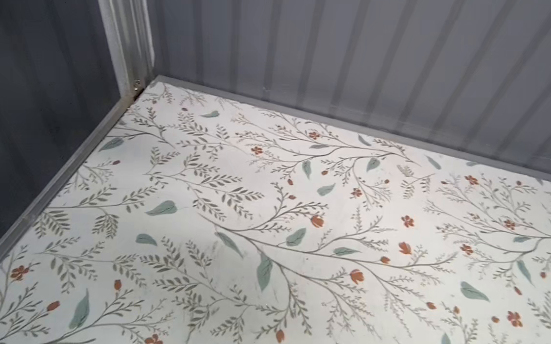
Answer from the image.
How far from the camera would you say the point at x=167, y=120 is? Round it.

The picture puts the point at x=167, y=120 at a depth of 46 cm.

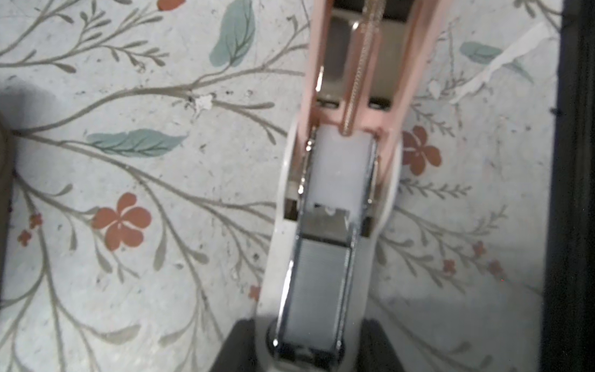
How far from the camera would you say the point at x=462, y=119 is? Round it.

The picture puts the point at x=462, y=119 at a depth of 11 cm.

